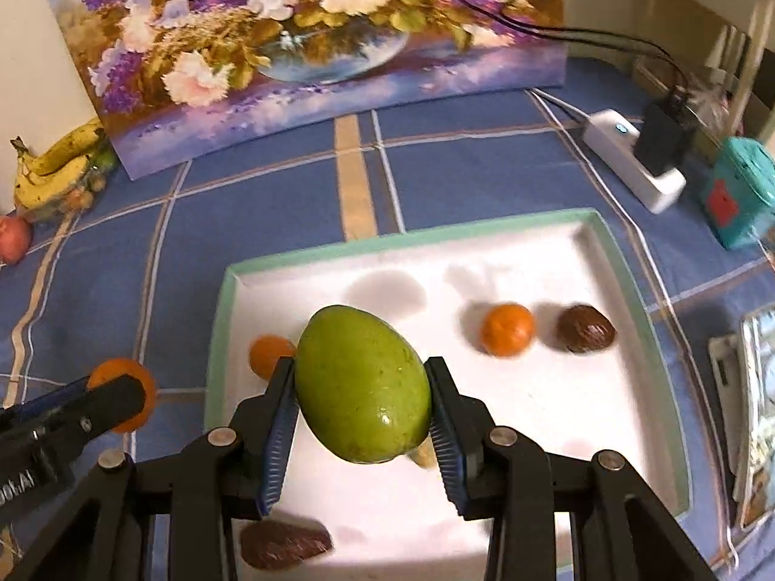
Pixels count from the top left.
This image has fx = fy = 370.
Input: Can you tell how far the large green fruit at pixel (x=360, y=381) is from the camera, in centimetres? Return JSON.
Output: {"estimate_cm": 9.4}
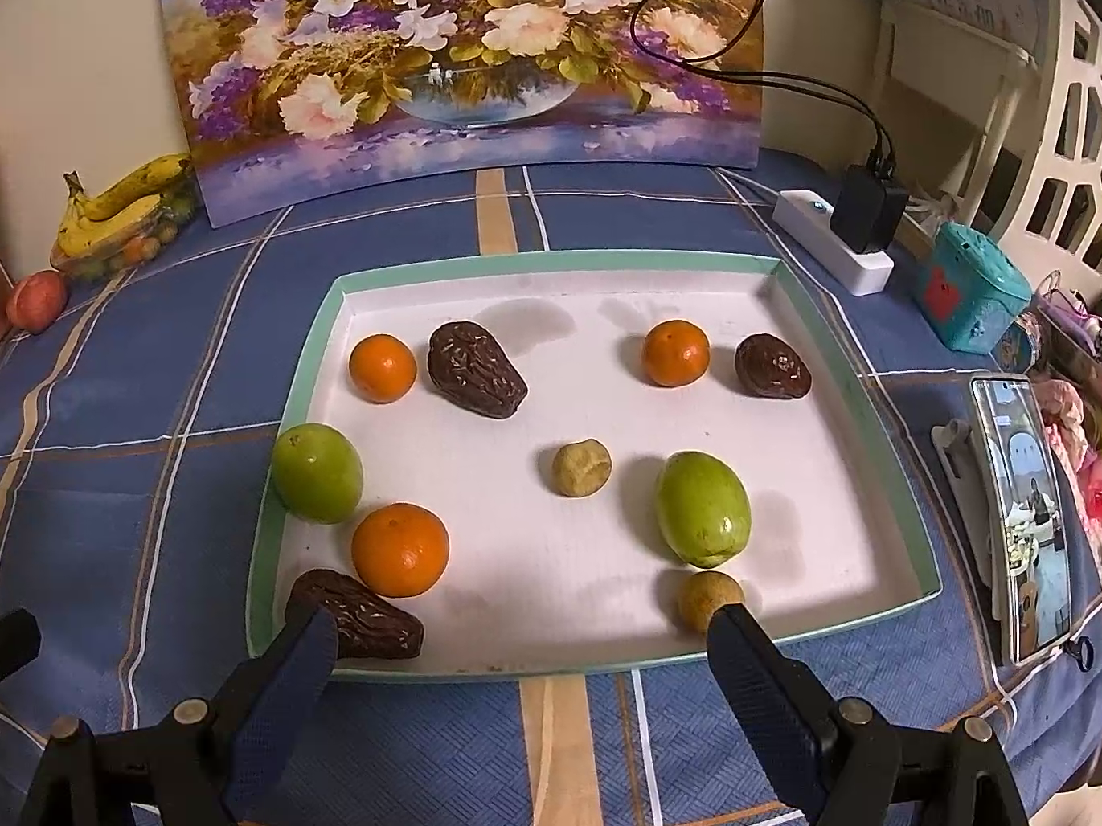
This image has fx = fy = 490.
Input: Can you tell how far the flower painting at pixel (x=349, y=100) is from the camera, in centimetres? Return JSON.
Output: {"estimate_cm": 34.2}
